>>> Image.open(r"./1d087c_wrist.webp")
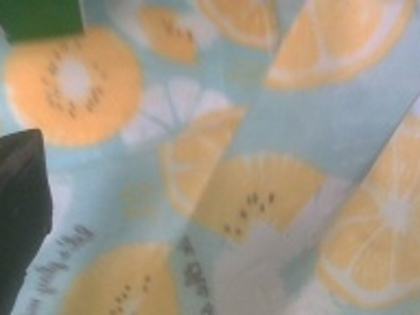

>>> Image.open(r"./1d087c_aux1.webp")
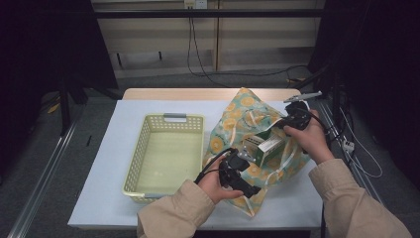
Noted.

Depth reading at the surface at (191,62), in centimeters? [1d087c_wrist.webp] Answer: 17.0 cm
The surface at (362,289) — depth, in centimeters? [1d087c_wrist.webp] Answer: 15.5 cm
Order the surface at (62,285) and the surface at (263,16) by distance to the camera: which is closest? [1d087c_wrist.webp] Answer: The surface at (62,285)
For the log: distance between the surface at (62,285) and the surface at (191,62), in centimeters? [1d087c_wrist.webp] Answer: 8.6 cm
